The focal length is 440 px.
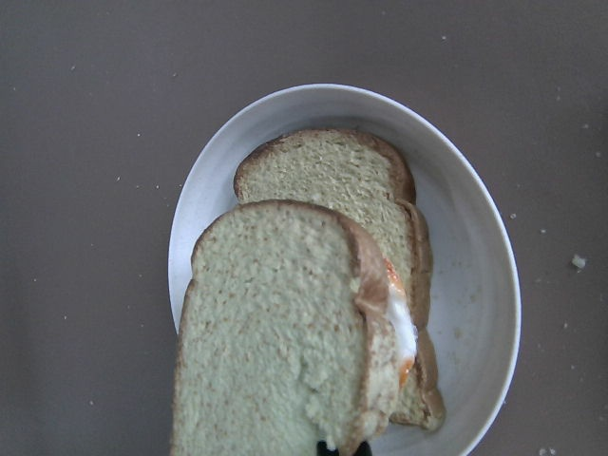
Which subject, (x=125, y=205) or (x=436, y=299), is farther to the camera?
(x=125, y=205)

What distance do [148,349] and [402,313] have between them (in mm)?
227

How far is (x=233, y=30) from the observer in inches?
10.56

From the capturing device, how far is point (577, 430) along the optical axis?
17.6 cm

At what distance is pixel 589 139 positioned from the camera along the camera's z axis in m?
0.17

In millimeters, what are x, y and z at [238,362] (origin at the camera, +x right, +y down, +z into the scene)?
(-22, 45, 145)

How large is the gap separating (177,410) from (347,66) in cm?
17.7

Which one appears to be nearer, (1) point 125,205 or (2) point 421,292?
(2) point 421,292

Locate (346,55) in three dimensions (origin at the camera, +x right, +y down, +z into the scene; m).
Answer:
(0.021, -0.088, 0.226)

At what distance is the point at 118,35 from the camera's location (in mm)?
333

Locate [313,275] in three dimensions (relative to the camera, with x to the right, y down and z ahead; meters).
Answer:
(0.003, 0.015, 0.133)

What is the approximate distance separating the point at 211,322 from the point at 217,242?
0.093ft

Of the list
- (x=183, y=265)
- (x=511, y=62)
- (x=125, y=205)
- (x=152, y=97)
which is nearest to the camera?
(x=511, y=62)

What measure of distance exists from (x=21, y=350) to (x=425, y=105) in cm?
46.5

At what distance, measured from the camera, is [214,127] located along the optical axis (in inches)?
11.11

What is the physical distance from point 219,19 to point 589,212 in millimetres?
230

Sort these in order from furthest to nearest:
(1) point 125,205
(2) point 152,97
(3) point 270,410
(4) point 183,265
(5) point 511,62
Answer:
(1) point 125,205, (2) point 152,97, (4) point 183,265, (5) point 511,62, (3) point 270,410

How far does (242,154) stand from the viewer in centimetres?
25.0

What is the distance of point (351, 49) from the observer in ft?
0.74

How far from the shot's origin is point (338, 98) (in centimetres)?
20.4

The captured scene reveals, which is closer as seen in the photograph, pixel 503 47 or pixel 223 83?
pixel 503 47

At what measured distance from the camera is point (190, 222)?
0.27 m

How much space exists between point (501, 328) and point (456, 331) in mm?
24
